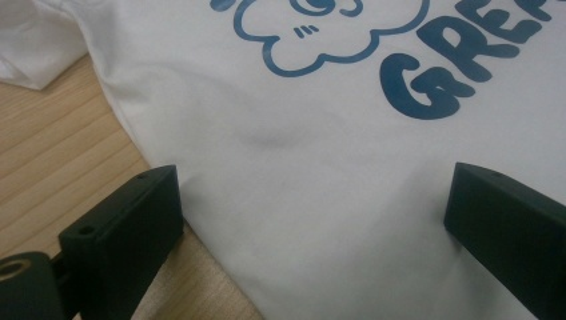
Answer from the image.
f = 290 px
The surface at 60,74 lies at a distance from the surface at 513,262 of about 179 mm.
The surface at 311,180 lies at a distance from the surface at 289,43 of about 76 mm.
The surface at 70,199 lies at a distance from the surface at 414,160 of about 125 mm.
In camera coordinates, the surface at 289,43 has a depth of 140 mm.
